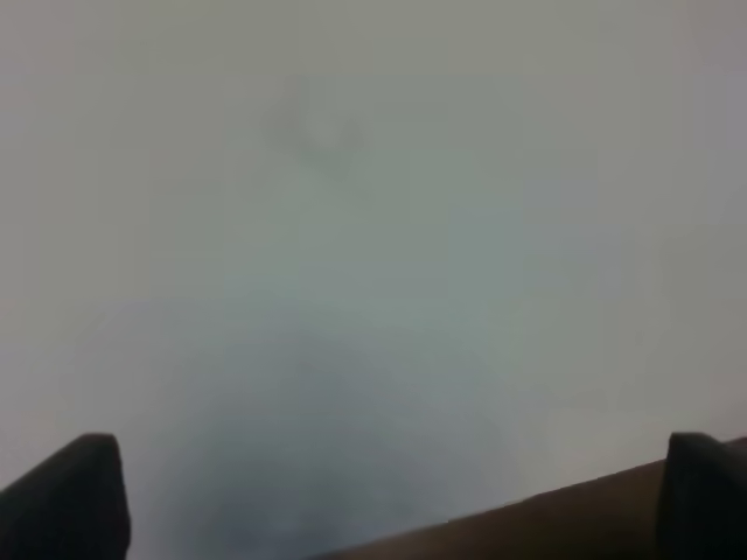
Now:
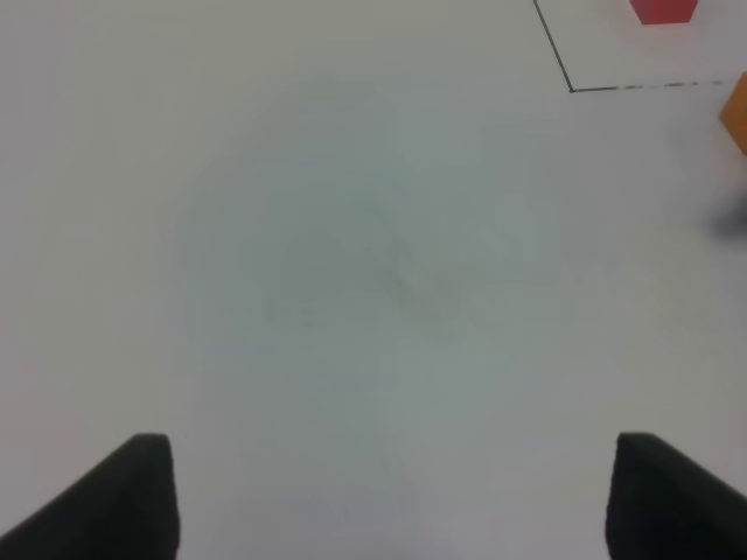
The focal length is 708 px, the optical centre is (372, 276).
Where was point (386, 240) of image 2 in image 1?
[291, 109]
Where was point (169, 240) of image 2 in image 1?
[38, 137]
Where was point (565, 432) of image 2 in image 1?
[498, 305]
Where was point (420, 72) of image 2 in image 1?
out of view
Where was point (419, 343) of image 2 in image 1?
[341, 229]
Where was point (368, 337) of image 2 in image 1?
[285, 229]
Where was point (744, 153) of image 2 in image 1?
out of view
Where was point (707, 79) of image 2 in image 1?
out of view
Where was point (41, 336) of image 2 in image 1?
out of view
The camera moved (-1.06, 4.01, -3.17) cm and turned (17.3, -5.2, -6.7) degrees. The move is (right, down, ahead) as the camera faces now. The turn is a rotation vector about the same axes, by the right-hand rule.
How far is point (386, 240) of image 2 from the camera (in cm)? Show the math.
Match in image 1: (291, 109)
Lens distortion: small
With the camera's turn undone = (291, 109) rotated by (-17.3, 5.2, 6.7) degrees = (364, 322)
Shift in y = 322 − 240 = 82 px
Pixels from centre = 322 − 276 = 46 px
Depth = (focal length × move down − pixels from centre × move ahead) / shift = (708 × 4.01 − 46 × (-3.17)) / 82 = (2839.08 − (-145.82)) / 82 = 2984.9 / 82 = 36.4 cm
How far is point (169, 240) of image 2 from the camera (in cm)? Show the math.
Match in image 1: (38, 137)
Lens distortion: small
With the camera's turn undone = (38, 137) rotated by (-17.3, 5.2, 6.7) degrees = (125, 321)
Shift in y = 321 − 240 = 81 px
Pixels from centre = 321 − 276 = 45 px
Depth = (focal length × move down − pixels from centre × move ahead) / shift = (708 × 4.01 − 45 × (-3.17)) / 81 = (2839.08 − (-142.65)) / 81 = 2981.73 / 81 = 36.8 cm
